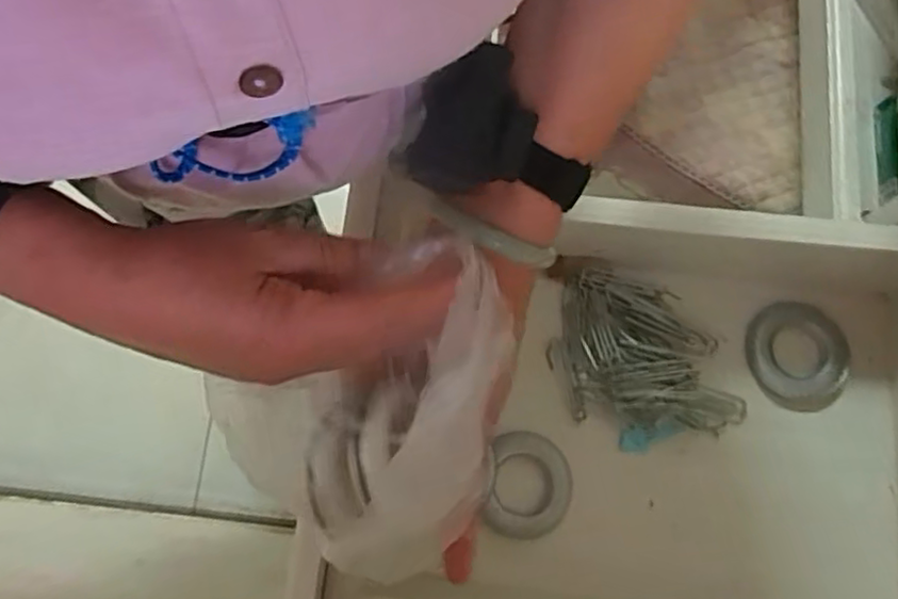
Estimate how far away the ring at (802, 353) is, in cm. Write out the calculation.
Edge pixels: (798, 301), (798, 413)
Real span ≈ 9.0 cm
Span in the image = 413 - 301 = 112 px
Focal length ≈ 720 px
Distance from the camera = focal length · real span / span in the image = 720 · 9.0 / 112 = 57.9 cm
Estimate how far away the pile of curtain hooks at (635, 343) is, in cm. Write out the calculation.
Edge pixels: (559, 261), (742, 419)
Real span ≈ 19.3 cm
Span in the image = √((742 - 559)² + (419 - 261)²) = 242 px
Distance from the camera = focal length · real span / span in the image = 720 · 19.3 / 242 = 57.4 cm
